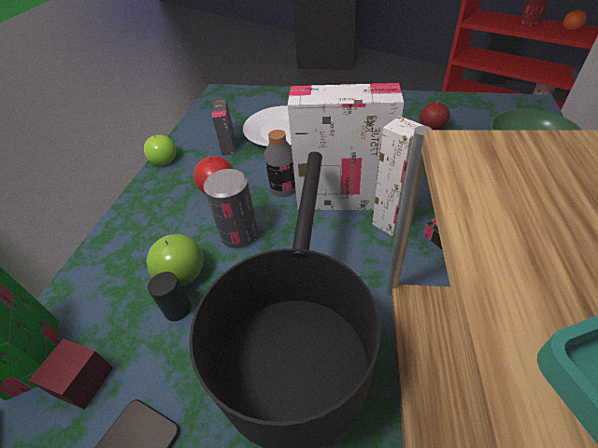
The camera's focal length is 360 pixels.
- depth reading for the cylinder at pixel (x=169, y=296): 0.48 meters
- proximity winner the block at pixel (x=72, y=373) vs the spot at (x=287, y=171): the block at pixel (x=72, y=373)
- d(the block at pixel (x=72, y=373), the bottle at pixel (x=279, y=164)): 0.42 meters
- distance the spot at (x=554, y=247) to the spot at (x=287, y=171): 0.47 meters
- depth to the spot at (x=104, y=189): 2.01 meters
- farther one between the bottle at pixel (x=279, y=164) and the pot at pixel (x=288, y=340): the bottle
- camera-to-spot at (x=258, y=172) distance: 0.75 meters
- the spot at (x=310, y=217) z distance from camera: 0.48 meters
